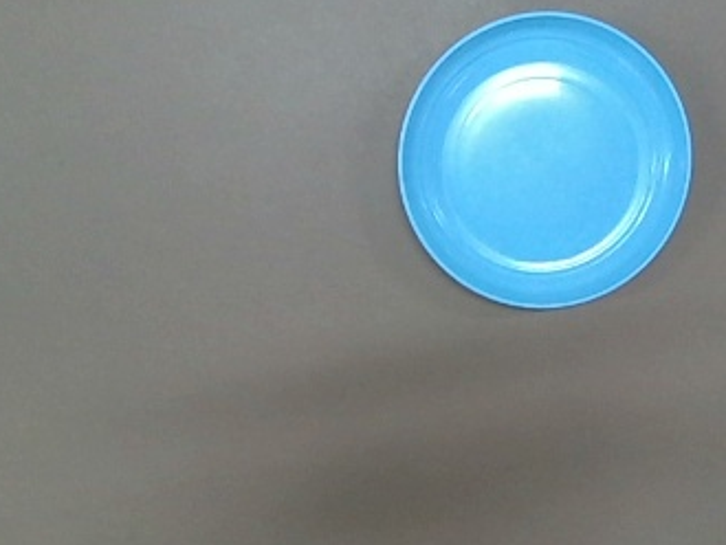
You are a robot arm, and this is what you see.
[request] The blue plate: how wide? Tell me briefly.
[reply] Around 195 millimeters, I'd say.
